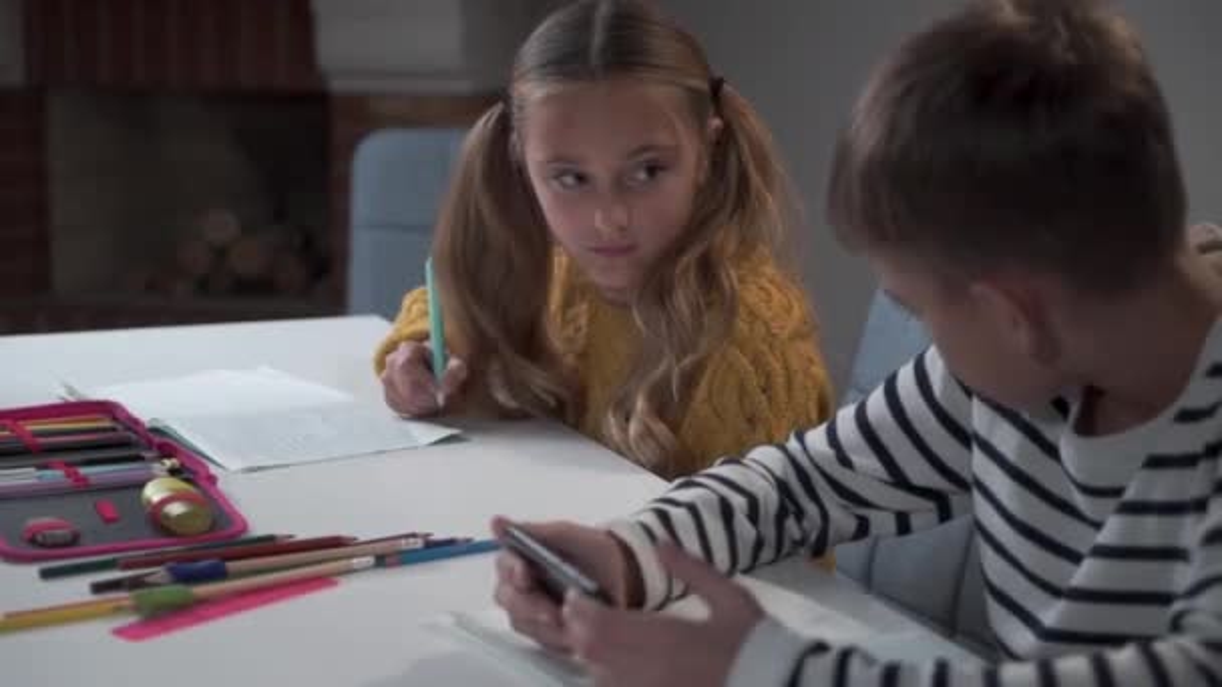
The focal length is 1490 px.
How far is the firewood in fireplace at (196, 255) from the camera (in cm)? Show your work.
Edge pixels: (197, 237), (197, 277)
Physical size parallel to the image plane ≈ 9.4 cm
Apparent size = 277 - 237 = 40 px
Depth = focal length · physical size / apparent size = 1490 · 9.4 / 40 = 350.1 cm
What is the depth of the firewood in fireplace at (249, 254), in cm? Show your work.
Edge pixels: (225, 256), (272, 256)
Physical size parallel to the image plane ≈ 10.9 cm
Apparent size = 272 - 225 = 47 px
Depth = focal length · physical size / apparent size = 1490 · 10.9 / 47 = 345.6 cm
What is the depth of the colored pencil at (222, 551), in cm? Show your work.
Edge pixels: (116, 564), (357, 540)
Physical size parallel to the image plane ≈ 15.1 cm
Apparent size = √((357 - 116)² + (564 - 540)²) = 242 px
Depth = focal length · physical size / apparent size = 1490 · 15.1 / 242 = 93.0 cm
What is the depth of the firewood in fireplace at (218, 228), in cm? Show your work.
Edge pixels: (199, 227), (241, 227)
Physical size parallel to the image plane ≈ 10.2 cm
Apparent size = 241 - 199 = 42 px
Depth = focal length · physical size / apparent size = 1490 · 10.2 / 42 = 361.9 cm
